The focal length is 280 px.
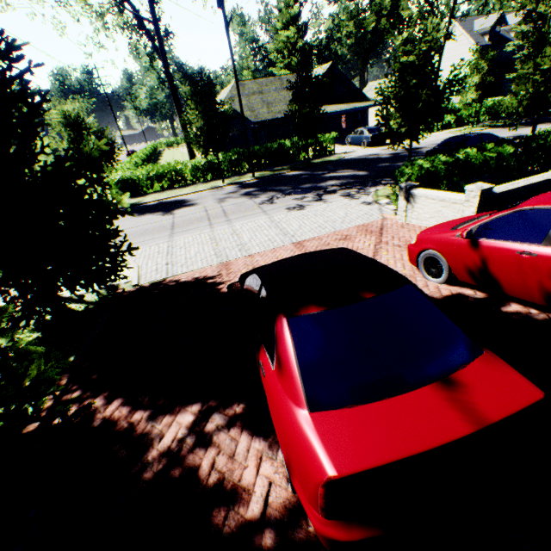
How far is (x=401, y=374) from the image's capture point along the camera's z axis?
2.00 m

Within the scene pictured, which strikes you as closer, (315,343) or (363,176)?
(315,343)

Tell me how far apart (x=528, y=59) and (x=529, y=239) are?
16.4 m

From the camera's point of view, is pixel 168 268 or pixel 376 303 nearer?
pixel 376 303

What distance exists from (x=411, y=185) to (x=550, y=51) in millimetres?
12147

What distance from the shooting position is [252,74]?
214 feet

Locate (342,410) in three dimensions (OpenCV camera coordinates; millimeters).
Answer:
(457, 923, 1888)

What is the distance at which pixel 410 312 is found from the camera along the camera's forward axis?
2.37 metres

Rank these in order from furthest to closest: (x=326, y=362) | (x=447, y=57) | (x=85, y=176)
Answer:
(x=447, y=57) > (x=85, y=176) > (x=326, y=362)

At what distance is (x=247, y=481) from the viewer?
8.90 ft

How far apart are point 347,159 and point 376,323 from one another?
74.9 feet

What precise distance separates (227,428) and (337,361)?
6.56 ft

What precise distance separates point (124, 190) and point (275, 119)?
1913 cm

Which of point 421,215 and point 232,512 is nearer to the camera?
point 232,512

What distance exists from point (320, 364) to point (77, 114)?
2148 cm

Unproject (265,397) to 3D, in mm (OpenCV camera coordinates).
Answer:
(-131, 1614, 3650)

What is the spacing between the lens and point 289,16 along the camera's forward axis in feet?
181

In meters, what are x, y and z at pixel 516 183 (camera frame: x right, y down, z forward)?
(6.41, -2.43, 7.32)

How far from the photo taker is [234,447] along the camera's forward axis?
3.08 meters

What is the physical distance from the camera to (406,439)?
64.9 inches

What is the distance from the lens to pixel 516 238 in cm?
397

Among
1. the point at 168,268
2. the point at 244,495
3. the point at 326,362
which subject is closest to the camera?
the point at 326,362

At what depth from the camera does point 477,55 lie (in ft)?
76.5
